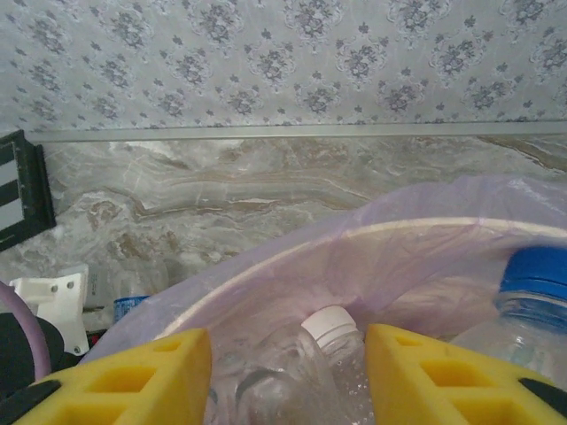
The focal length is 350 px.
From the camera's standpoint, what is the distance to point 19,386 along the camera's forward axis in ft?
0.614

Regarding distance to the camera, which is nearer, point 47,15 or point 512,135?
point 47,15

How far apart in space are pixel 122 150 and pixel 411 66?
45.1 cm

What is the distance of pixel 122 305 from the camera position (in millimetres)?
376

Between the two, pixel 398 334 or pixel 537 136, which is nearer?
pixel 398 334

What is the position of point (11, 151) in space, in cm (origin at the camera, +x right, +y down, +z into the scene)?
(-42.7, -9.5, 53.5)

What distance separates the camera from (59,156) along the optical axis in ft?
1.882

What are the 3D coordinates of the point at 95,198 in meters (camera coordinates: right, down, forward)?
(-0.288, -0.021, 0.522)

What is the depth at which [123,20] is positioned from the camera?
0.419 meters

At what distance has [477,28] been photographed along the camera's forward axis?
0.388 meters

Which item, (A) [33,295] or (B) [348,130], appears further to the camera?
(B) [348,130]

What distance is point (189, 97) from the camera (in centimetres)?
52.5

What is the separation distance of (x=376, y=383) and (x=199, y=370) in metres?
0.043

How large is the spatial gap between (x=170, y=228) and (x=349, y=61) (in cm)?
32.7

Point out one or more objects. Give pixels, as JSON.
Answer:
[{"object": "white-capped clear bottle", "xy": [330, 327]}, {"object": "pink bag", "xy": [399, 230]}, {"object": "blue-capped bottle", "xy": [536, 283]}]

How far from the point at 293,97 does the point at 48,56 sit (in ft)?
1.140

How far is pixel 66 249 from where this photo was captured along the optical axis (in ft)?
1.601

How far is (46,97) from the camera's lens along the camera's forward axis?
551 mm
